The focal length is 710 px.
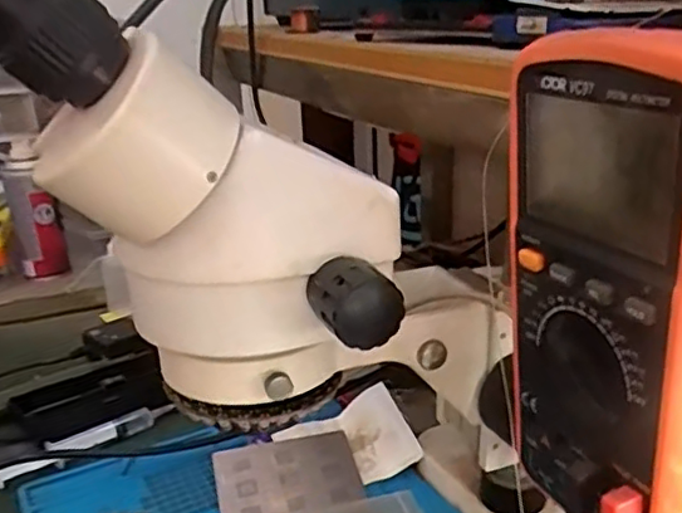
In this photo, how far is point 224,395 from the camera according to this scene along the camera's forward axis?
322mm

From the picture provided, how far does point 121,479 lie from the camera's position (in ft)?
1.713

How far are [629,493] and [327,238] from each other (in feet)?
0.493

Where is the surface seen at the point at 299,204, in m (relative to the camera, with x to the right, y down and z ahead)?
(-0.016, -0.020, 0.290)

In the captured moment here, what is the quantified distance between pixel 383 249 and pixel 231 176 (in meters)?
0.071

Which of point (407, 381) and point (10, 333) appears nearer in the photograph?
point (407, 381)

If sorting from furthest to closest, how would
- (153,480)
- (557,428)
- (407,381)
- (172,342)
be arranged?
(407,381) > (153,480) > (172,342) > (557,428)

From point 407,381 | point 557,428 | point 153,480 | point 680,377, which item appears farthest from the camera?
point 407,381

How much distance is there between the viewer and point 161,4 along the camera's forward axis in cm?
77.2

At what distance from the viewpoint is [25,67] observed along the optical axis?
0.843 ft

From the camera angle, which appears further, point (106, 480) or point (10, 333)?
point (10, 333)

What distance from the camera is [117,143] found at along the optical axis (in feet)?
0.824

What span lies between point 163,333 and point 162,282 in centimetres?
2.9

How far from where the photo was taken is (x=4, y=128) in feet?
3.269

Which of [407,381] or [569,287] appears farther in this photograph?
[407,381]

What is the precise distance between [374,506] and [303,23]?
37.3cm

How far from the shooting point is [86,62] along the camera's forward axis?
0.254 metres

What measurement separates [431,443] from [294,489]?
110 mm

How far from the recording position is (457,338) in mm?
365

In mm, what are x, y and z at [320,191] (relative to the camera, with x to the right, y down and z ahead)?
(-8, -26, 292)

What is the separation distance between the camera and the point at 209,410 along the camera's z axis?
1.082 ft

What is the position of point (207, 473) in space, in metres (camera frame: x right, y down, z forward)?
(-0.098, 0.160, 0.523)

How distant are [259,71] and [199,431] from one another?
0.307m
